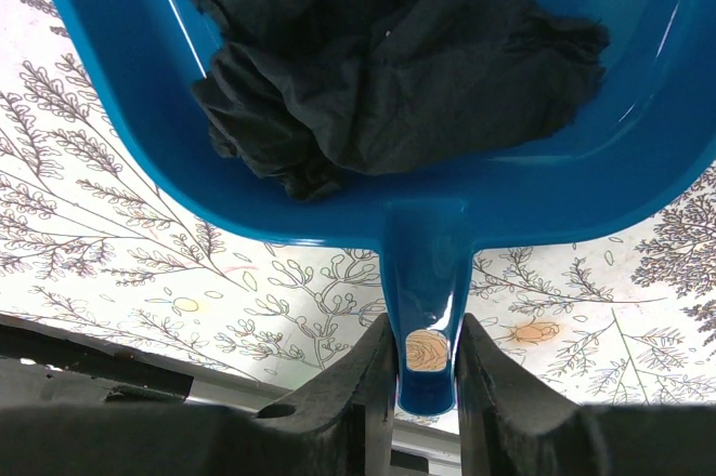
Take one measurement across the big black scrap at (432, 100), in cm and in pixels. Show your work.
Physical size ≈ 8.1 cm
Edges: (197, 100), (588, 100)
Size in the image = 588 - 197 = 391 px
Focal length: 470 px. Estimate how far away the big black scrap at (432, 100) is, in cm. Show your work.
Depth = focal length · physical size / size in the image = 470 · 8.1 / 391 = 9.7 cm
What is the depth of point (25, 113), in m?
0.117
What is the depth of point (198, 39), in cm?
9.9
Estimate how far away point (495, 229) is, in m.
0.101
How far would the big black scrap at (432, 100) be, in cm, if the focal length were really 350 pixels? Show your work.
Depth = focal length · physical size / size in the image = 350 · 8.1 / 391 = 7.3 cm
